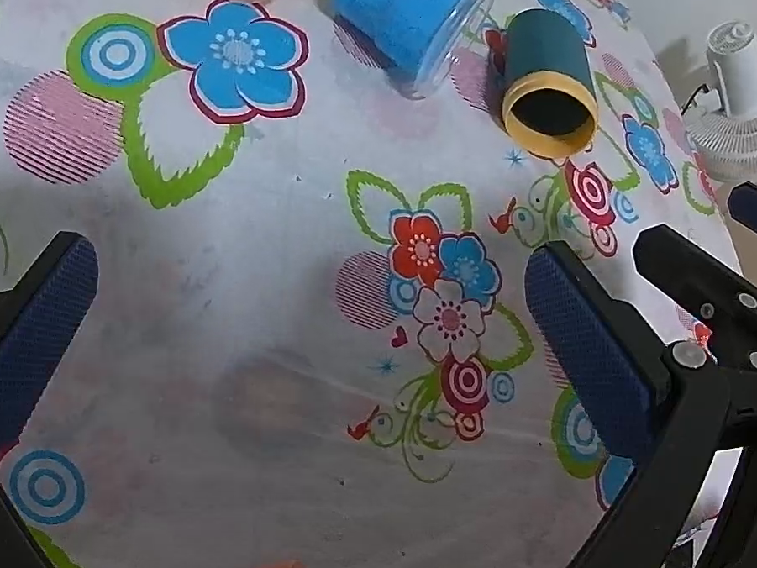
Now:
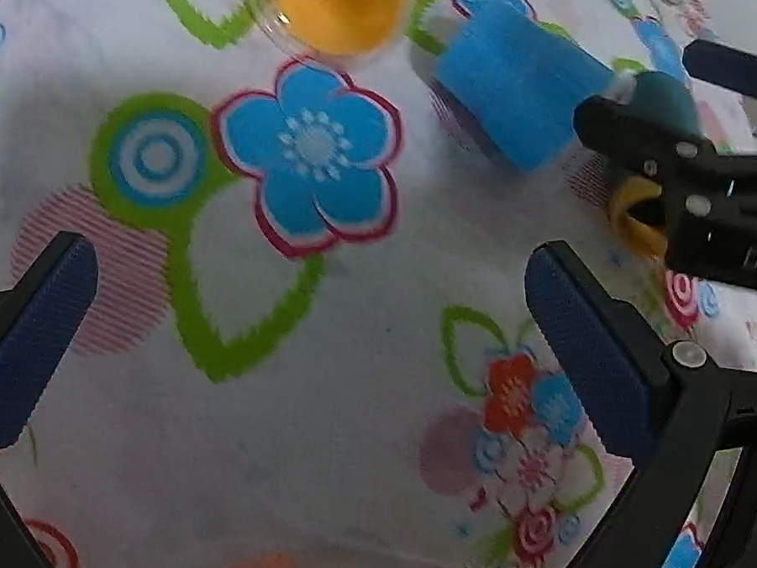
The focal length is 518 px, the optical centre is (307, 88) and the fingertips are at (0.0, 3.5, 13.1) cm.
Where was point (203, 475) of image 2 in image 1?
[146, 283]
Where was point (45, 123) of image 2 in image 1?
[35, 33]
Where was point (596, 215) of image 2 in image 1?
[484, 118]
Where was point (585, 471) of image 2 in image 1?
[508, 332]
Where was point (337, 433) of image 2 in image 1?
[259, 257]
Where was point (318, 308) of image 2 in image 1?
[240, 160]
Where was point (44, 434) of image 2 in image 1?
[15, 247]
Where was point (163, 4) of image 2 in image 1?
out of view
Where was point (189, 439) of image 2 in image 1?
[137, 254]
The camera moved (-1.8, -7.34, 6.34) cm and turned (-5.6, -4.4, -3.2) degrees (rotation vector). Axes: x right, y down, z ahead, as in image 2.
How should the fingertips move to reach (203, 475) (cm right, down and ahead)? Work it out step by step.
Match in image 1: (146, 283)
Lens distortion: too large to triangulate
Depth: about 13.4 cm
Right of the camera: about -3.4 cm
Down from the camera: about 12.8 cm
From the fingertips = (right, down, depth) - fingertips = (-3.4, 12.8, 13.4) - (0.0, 3.5, 13.1) = (-3.4, 9.3, 0.3) cm
Between the fingers? no
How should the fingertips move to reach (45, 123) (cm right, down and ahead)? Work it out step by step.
Match in image 1: (35, 33)
Lens distortion: too large to triangulate
Depth: about 18.2 cm
Right of the camera: about -10.1 cm
Down from the camera: about 1.4 cm
From the fingertips = (right, down, depth) - fingertips = (-10.1, 1.4, 18.2) - (0.0, 3.5, 13.1) = (-10.1, -2.1, 5.1) cm
Between the fingers? no
